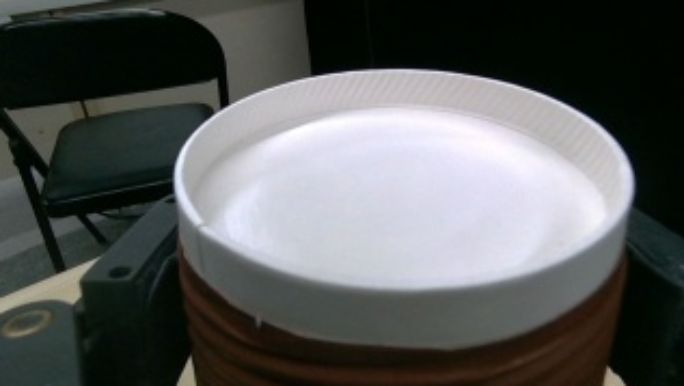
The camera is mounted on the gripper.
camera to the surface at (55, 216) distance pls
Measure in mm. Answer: 969
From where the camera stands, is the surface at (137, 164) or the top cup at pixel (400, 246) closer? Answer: top cup at pixel (400, 246)
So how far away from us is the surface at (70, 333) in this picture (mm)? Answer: 61
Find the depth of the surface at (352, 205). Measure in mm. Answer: 80
